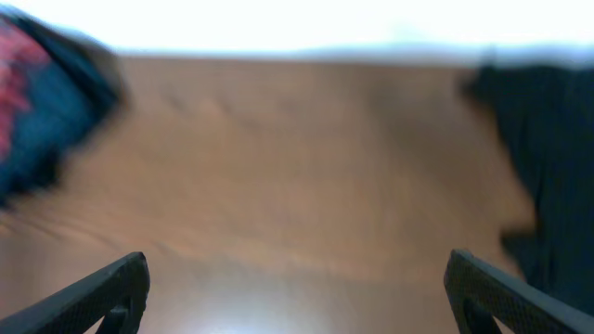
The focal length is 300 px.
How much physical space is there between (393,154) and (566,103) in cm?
24.1

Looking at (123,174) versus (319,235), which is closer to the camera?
(319,235)

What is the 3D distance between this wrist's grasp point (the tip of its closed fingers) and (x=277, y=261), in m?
0.338

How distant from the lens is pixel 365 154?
0.455 meters

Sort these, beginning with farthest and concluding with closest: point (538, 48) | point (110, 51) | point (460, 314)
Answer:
point (110, 51), point (538, 48), point (460, 314)

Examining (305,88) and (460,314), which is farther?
(305,88)

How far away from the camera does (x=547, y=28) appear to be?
0.401 m

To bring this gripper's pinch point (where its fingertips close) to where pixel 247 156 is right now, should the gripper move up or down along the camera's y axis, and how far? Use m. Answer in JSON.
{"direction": "up", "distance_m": 0.050}

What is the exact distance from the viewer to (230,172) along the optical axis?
47.0cm

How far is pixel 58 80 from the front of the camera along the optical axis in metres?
0.443

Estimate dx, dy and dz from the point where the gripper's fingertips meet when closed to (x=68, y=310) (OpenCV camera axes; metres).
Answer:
(-0.048, -0.004, -0.032)

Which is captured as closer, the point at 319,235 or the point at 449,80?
the point at 319,235

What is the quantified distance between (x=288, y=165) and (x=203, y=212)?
0.478ft

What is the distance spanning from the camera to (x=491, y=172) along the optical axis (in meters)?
0.425

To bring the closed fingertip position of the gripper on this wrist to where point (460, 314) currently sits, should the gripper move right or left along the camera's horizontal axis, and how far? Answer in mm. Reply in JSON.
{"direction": "right", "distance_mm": 49}

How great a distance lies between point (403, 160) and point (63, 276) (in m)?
0.534

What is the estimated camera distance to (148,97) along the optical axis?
21.10 inches

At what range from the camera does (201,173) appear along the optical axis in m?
0.475

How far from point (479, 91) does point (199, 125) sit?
44.6 cm

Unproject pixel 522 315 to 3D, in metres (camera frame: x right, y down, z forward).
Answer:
(0.050, 0.033, 0.065)

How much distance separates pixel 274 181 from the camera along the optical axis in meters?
0.457

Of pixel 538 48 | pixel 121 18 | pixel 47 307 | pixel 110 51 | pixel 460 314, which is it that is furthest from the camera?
pixel 110 51

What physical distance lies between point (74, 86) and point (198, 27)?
0.208 meters

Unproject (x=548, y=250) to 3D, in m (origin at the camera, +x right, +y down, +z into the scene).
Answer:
(0.311, 0.104, 0.366)

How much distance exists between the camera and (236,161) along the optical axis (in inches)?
18.69

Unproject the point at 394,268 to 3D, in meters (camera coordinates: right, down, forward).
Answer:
(0.133, 0.136, 0.398)

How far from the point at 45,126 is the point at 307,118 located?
37.5 centimetres
